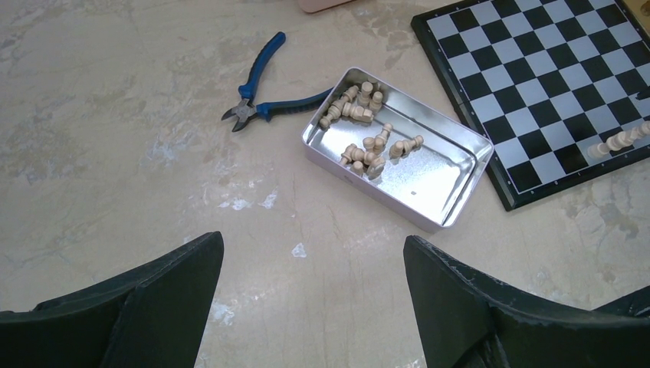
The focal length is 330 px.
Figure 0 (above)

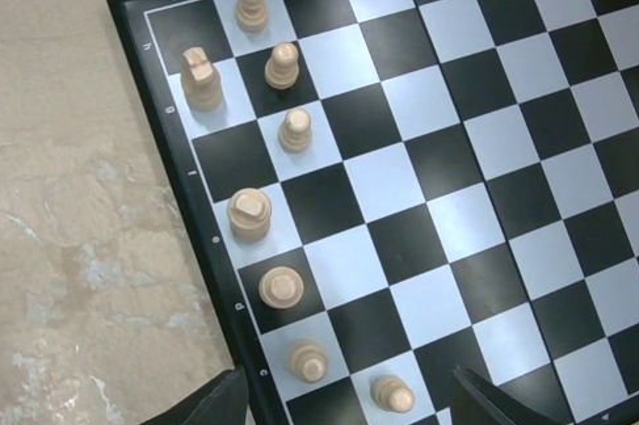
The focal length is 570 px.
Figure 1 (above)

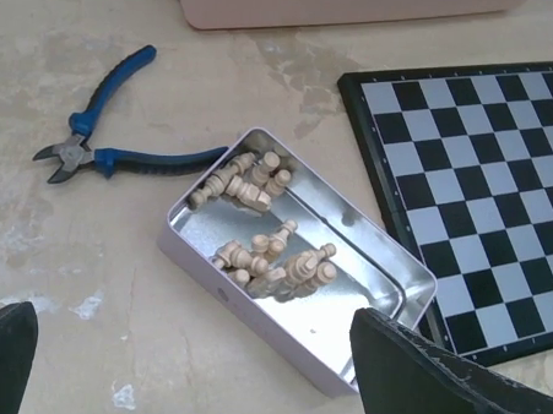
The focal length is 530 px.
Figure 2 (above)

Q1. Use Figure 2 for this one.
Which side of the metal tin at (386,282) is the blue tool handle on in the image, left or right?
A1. left

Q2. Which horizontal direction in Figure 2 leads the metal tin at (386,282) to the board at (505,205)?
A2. right

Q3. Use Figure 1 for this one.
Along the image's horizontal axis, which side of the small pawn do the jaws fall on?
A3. right

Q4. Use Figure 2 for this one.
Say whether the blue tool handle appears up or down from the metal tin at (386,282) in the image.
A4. up

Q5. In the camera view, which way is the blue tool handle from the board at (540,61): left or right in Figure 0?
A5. left

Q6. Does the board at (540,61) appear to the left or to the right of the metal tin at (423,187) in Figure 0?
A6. right

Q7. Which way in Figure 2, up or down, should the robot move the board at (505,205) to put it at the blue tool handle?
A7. up

